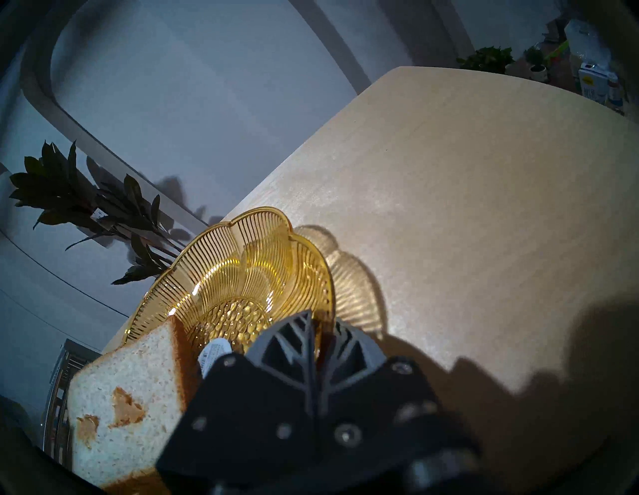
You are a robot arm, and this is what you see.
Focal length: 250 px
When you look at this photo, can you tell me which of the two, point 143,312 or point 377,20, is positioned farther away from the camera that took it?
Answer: point 377,20
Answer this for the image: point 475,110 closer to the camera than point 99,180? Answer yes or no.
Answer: Yes
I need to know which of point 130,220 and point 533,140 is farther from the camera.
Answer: point 130,220
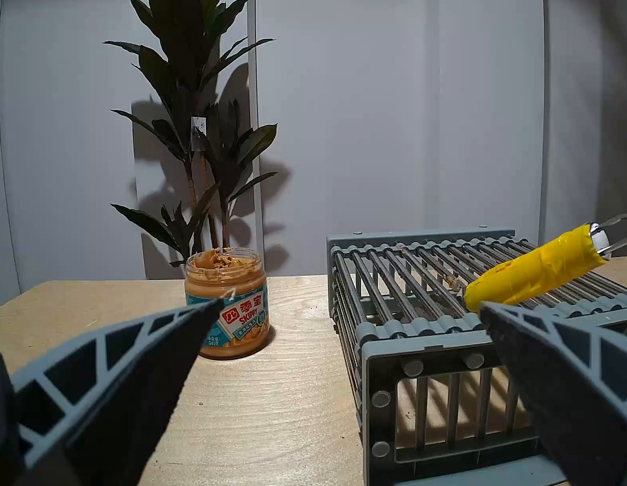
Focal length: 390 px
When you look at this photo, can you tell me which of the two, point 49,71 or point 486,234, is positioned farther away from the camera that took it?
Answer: point 49,71
